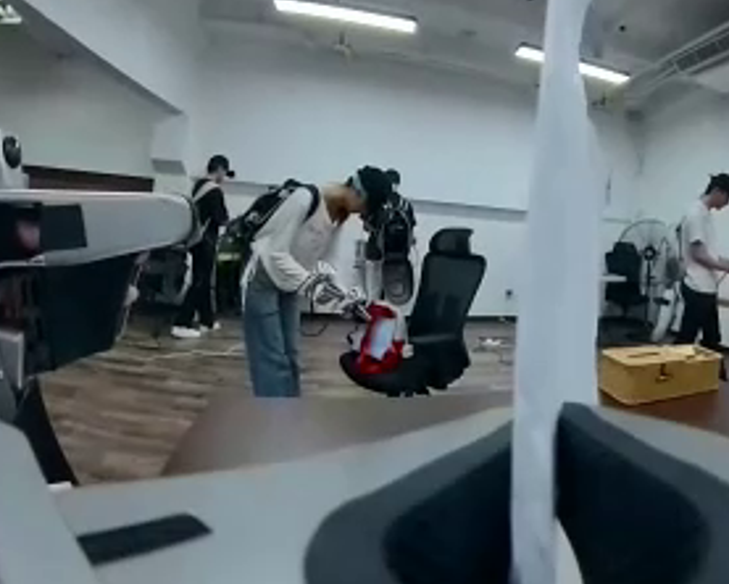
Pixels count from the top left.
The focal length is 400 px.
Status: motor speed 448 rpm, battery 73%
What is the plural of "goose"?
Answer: Geese
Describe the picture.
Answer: Several people in dark caps stand in a white-walled room, and one of them leans over a black office chair holding a red and white item.
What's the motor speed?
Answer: 448 rpm
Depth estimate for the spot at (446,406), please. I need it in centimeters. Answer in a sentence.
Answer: From where the picture was taken, the spot at (446,406) is about 84 centimetres away.
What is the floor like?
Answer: Brown, wood-look planks
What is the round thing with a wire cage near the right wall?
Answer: It is a large standing fan.
